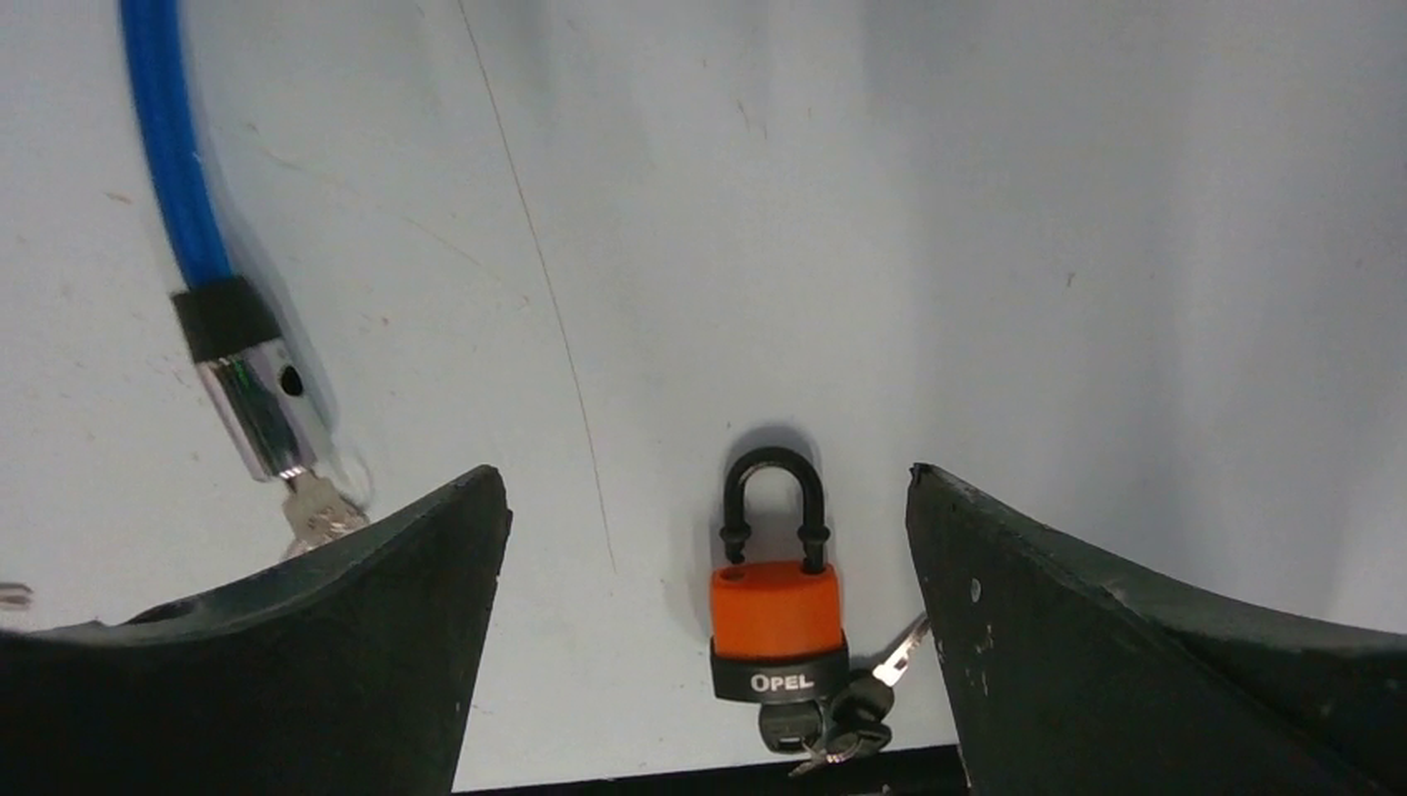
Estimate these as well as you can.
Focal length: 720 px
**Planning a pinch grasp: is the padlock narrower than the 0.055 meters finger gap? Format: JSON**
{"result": true}

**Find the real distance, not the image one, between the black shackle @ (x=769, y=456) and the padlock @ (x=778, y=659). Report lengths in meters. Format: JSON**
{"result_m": 0.066}

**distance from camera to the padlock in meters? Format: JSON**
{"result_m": 0.230}

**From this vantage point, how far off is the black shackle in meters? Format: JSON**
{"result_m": 0.226}

